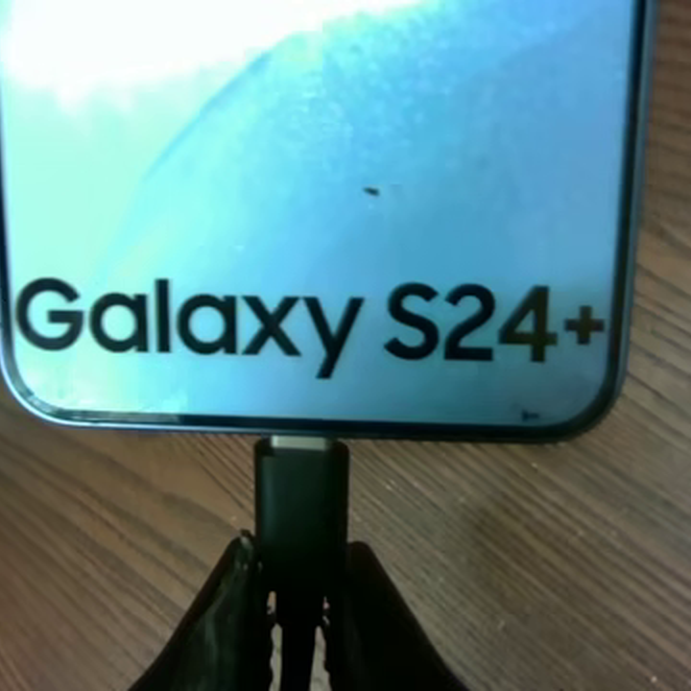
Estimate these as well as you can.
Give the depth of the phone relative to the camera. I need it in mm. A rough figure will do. ~69 mm.
